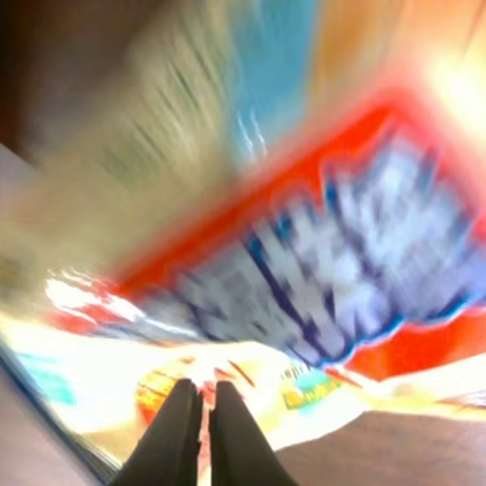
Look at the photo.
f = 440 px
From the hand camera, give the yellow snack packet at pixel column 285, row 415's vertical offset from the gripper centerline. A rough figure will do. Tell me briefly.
Jog 2 inches down.
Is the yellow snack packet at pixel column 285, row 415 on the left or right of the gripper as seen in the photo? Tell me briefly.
Right!
